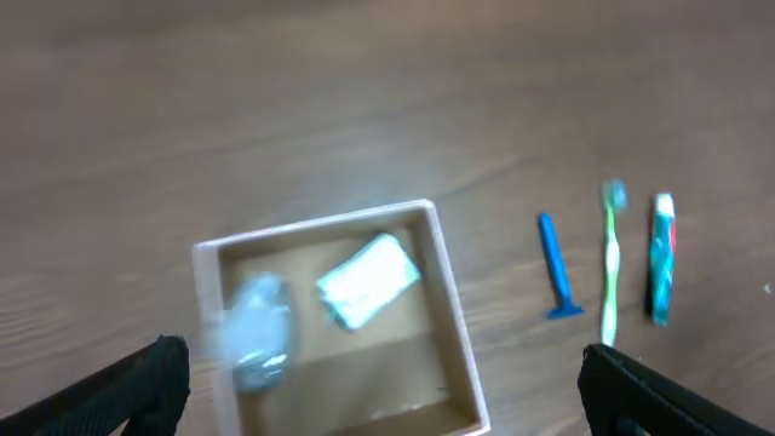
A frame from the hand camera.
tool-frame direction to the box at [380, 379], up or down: down
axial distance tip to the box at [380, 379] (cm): 21.1
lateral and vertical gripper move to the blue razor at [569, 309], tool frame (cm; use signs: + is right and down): 19.9, 20.7
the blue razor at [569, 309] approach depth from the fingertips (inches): 10.7
